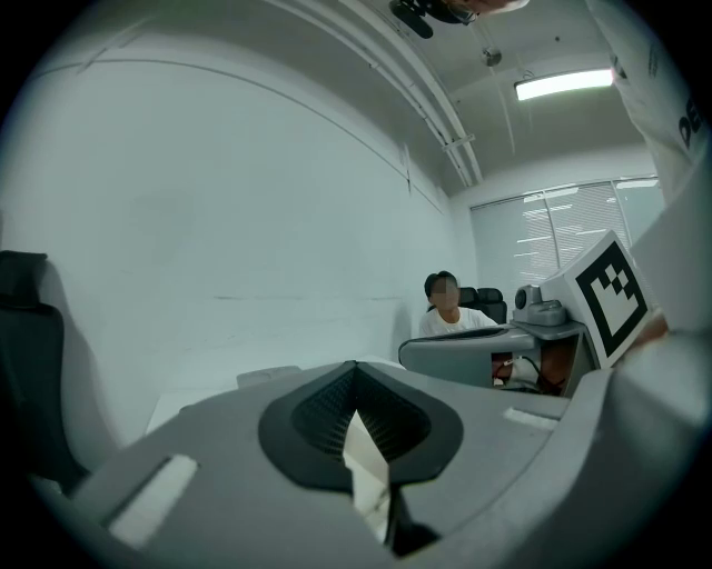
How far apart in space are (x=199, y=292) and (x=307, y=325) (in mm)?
409

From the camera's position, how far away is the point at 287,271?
62.0 centimetres

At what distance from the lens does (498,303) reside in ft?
4.977

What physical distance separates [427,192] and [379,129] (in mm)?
874

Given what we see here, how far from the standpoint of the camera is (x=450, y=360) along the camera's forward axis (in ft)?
0.335

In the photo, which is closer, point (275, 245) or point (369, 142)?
point (275, 245)

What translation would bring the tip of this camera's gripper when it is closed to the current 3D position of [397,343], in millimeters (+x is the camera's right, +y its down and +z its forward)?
(279, 374, 996)

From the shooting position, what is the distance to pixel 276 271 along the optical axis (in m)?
0.589

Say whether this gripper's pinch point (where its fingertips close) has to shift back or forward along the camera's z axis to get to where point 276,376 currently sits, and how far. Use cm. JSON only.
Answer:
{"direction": "forward", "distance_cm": 30.9}

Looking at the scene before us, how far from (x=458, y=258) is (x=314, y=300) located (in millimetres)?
2338

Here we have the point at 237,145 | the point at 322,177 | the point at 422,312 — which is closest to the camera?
the point at 237,145

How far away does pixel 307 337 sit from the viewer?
2.164 feet

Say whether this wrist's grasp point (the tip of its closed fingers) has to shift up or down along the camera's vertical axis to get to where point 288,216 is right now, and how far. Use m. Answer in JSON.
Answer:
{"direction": "up", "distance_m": 0.324}

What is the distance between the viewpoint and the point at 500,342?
8.2cm

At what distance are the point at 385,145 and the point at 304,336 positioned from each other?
159.4 centimetres

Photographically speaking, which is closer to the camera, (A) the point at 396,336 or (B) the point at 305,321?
(B) the point at 305,321

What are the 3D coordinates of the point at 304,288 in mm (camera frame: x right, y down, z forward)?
(-212, 24, 665)

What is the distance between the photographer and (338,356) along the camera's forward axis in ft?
2.498

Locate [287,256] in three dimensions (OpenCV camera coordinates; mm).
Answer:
(-267, -103, 621)

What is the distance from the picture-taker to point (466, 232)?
217.4 centimetres

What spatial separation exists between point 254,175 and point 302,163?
0.801 ft

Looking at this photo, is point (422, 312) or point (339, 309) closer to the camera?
point (339, 309)

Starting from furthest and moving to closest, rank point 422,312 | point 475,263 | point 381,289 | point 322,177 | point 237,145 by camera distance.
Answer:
point 475,263, point 422,312, point 381,289, point 322,177, point 237,145

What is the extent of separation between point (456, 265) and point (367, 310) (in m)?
1.998

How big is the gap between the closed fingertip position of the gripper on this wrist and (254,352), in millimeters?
577

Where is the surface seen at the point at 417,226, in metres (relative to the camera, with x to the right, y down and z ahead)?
(0.551, -0.507, 1.412)

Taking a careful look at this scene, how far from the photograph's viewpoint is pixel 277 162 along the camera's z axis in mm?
587
